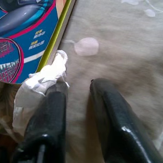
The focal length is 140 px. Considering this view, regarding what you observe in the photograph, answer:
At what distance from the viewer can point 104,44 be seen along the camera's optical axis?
0.394 ft

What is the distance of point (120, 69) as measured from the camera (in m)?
0.111

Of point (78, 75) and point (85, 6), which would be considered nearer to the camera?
point (78, 75)

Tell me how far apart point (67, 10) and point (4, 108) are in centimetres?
11.2

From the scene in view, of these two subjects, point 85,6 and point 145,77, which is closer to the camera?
point 145,77

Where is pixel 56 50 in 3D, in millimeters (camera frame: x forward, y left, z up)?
(124, 23, 28)

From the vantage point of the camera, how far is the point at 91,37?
0.408 ft

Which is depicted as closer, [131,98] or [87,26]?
[131,98]

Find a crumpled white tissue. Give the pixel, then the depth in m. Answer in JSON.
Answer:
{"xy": [38, 87], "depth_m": 0.098}

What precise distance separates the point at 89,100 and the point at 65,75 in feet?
0.094

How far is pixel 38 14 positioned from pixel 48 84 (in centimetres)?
6.9

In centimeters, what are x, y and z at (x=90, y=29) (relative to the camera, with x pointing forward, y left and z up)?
(12.7, -0.8, 4.8)

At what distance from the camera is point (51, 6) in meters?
0.126

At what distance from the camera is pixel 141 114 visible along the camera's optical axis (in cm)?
10.1

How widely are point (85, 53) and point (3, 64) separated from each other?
0.071 meters

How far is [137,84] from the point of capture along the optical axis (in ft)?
0.346

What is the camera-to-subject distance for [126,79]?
108mm

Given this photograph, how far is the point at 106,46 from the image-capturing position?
119 millimetres
